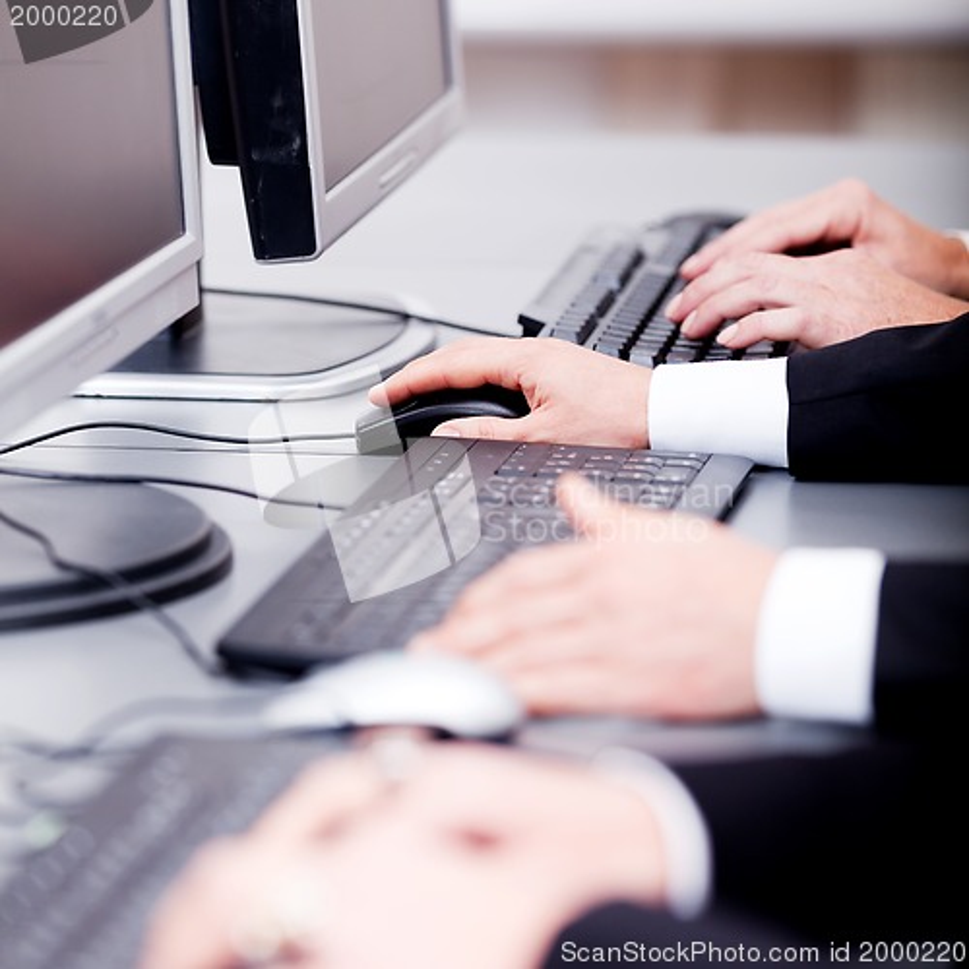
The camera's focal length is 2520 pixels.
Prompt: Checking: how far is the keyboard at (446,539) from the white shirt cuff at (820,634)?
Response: Approximately 21.0cm

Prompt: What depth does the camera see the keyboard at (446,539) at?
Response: Approximately 123.9cm

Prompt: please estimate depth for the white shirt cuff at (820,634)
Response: Approximately 111.8cm

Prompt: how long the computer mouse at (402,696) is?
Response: Approximately 10.3cm

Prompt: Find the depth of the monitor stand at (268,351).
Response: Approximately 166.6cm

